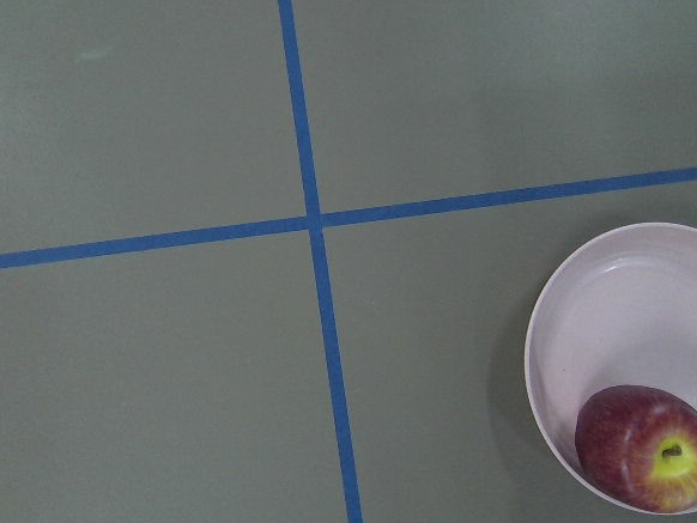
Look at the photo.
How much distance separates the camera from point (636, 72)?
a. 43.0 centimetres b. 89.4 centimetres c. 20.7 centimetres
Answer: a
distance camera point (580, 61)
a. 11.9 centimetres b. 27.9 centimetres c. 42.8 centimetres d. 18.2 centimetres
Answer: c
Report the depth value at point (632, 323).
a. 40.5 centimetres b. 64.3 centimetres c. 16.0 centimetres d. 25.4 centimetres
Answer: a
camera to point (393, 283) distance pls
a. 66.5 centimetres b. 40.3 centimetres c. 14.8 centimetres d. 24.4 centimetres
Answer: b
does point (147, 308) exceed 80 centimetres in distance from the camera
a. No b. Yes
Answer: a
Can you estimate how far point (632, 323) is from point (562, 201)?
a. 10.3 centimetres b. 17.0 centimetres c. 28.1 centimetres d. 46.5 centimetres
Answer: a
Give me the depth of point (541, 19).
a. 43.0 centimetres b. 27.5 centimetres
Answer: a
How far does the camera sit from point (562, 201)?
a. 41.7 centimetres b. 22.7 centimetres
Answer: a
